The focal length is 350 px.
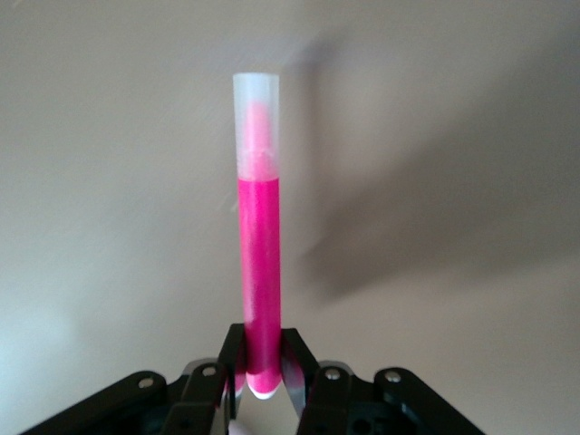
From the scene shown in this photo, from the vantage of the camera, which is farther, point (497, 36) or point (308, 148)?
point (308, 148)

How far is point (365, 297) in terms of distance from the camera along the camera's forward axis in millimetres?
197

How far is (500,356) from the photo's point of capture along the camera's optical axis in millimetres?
195

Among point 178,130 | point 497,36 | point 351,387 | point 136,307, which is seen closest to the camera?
point 351,387

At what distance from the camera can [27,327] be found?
0.28m

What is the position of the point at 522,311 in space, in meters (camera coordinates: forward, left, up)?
(0.179, -0.119, -0.048)

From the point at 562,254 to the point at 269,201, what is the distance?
141mm

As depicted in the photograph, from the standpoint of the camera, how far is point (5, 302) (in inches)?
10.76

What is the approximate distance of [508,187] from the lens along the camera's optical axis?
0.502 ft

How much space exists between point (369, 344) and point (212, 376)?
0.413 ft

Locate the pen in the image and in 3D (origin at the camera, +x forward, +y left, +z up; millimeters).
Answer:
[259,245], at (124, 11, -9)

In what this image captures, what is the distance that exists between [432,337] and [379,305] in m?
0.04

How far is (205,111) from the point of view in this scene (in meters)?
0.17

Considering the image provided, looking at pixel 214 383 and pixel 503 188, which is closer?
pixel 214 383

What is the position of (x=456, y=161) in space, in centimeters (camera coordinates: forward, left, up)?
(15.3, -7.2, 2.5)

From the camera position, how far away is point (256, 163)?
0.12 meters

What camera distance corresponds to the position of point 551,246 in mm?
161

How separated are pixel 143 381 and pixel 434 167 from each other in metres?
0.14
